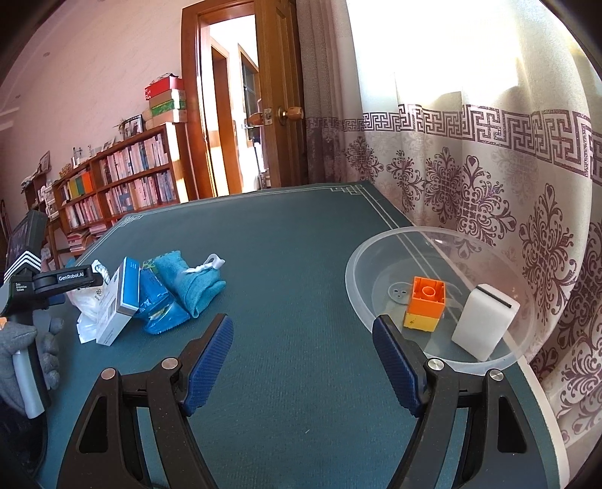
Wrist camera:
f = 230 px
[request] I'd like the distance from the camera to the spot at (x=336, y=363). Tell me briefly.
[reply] The spot at (x=336, y=363) sits about 180 mm away.
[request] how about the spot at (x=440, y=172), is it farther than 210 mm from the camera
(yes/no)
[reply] yes
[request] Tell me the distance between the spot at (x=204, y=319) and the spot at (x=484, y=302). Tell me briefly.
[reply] Close to 272 mm.
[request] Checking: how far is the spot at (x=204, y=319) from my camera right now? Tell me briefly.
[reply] The depth is 234 mm.
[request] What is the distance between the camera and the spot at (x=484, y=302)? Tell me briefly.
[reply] I'd say 138 mm.
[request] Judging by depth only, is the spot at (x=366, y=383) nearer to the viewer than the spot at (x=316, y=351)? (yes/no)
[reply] yes
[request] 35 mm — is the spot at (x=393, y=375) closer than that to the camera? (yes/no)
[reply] no
